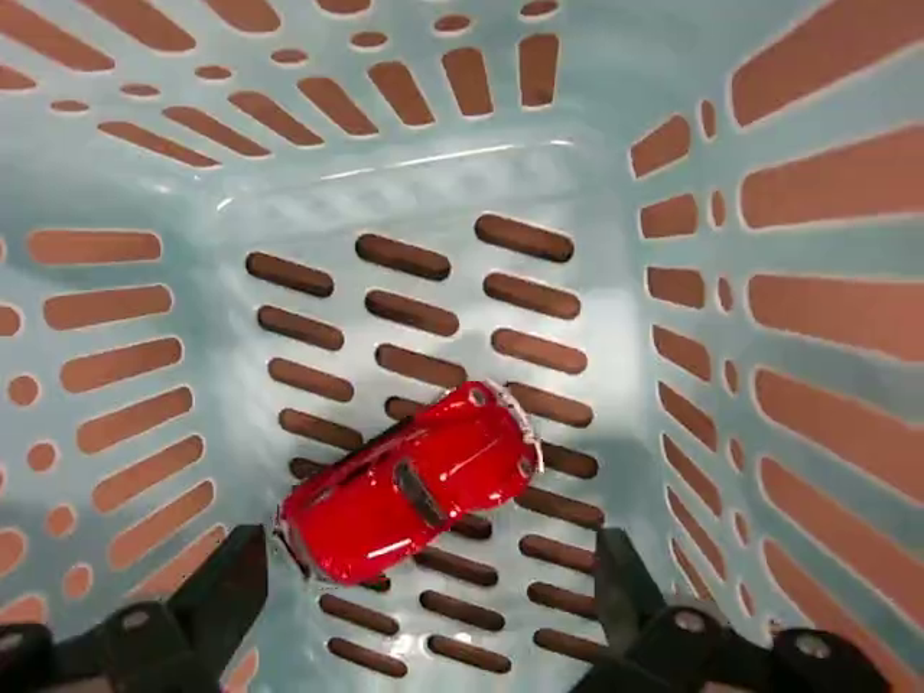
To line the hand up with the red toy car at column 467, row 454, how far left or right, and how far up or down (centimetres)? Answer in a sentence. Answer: You point straight at the red toy car at column 467, row 454 after moving 0.8 centimetres right and 0.9 centimetres up.
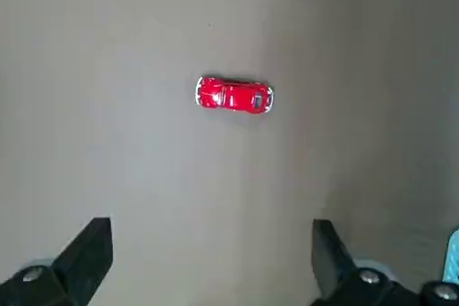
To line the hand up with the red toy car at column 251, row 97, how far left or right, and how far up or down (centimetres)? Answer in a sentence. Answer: You point straight at the red toy car at column 251, row 97 after moving 3.0 centimetres right and 2.7 centimetres up.
